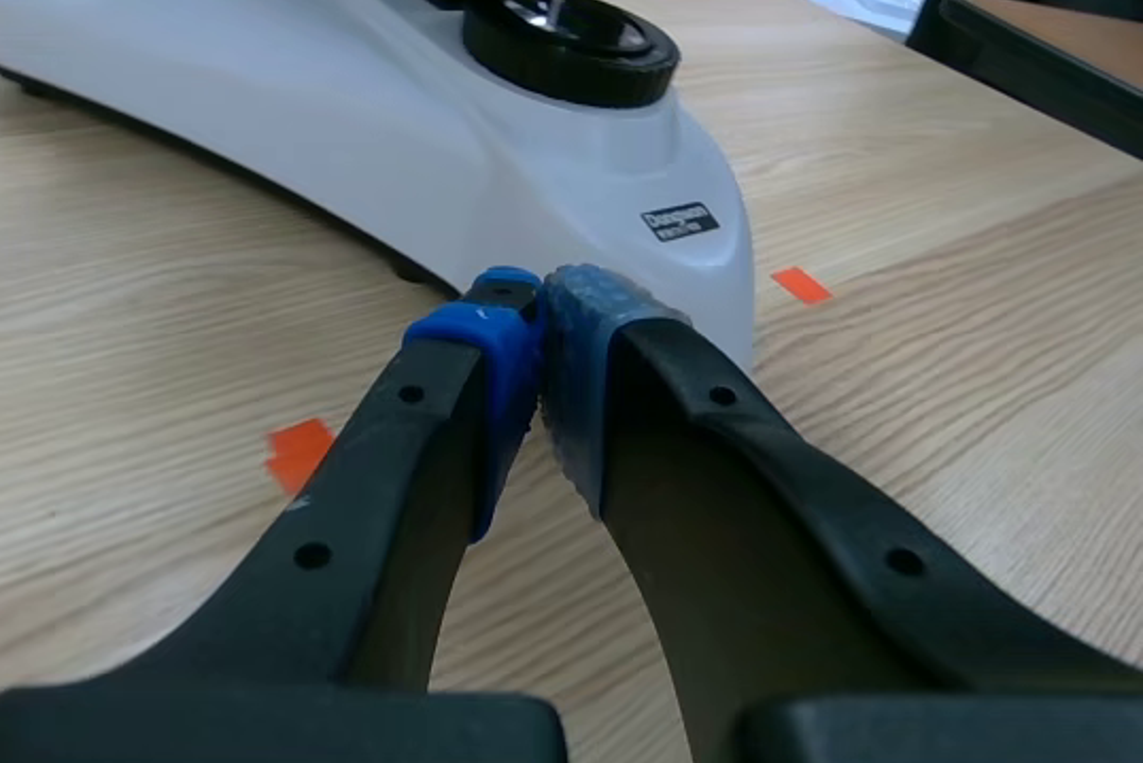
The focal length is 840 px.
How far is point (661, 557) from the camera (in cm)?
9.8
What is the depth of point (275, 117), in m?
0.258
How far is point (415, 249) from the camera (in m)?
0.250
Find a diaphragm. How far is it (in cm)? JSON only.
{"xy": [587, 45], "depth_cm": 22.4}
